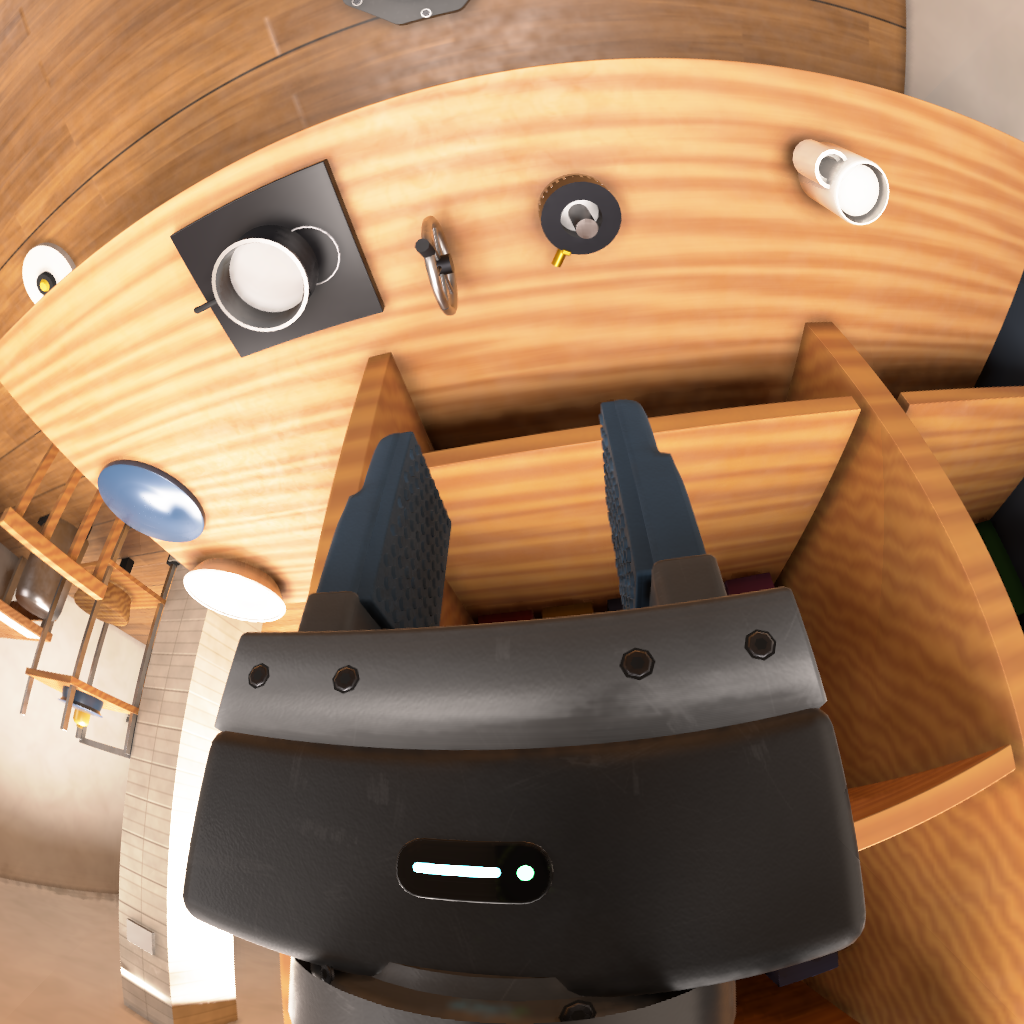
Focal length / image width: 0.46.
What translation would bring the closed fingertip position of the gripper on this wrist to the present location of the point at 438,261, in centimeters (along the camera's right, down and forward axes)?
(-9.0, -28.8, 37.8)

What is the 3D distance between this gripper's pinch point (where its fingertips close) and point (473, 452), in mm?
476

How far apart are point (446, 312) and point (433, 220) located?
117mm

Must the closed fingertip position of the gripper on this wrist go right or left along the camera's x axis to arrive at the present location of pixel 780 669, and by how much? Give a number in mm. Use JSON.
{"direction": "right", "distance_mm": 35}

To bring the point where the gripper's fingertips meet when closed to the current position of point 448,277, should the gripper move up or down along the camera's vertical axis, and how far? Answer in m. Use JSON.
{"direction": "up", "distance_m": 0.301}

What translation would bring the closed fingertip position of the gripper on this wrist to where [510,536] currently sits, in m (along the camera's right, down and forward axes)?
(-0.004, 0.050, 0.600)

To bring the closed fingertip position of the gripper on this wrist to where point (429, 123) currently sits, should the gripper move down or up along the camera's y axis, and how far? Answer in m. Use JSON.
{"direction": "up", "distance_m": 0.450}

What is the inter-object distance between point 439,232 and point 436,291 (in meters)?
0.116

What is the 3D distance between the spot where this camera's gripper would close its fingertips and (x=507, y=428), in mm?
729

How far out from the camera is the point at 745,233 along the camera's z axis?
0.538 metres

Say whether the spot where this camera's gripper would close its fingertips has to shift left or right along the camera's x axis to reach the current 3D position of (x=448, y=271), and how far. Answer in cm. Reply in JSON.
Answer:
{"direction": "left", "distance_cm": 7.8}

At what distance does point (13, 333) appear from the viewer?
0.509 metres

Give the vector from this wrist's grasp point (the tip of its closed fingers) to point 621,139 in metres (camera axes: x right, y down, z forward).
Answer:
(0.133, -0.446, 0.314)

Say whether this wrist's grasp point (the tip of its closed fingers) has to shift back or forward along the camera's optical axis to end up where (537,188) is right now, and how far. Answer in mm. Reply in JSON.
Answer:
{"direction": "forward", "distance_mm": 372}

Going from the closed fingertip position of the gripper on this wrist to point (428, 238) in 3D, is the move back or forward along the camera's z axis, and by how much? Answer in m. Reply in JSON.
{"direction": "forward", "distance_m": 0.327}

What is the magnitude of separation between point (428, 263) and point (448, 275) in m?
0.119

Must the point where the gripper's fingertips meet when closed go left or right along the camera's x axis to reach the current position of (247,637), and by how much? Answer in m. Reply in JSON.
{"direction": "left", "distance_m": 0.050}

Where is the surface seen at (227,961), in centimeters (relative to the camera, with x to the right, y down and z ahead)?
(-152.0, 240.2, 136.5)

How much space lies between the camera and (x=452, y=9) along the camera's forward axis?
0.653m

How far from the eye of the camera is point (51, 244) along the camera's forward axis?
912 mm
